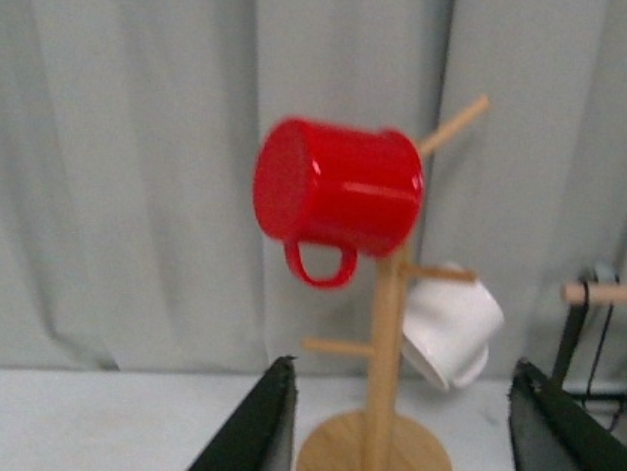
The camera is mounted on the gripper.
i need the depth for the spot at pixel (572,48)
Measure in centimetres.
37.0 cm or so.
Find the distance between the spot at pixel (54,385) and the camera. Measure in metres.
The depth is 0.569 m.
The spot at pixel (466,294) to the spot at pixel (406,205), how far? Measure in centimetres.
approx 12.8 cm
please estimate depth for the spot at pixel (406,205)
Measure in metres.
Approximately 0.317 m.
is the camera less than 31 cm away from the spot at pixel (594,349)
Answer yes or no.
no
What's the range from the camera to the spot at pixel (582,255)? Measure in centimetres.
Approximately 48.1 cm.
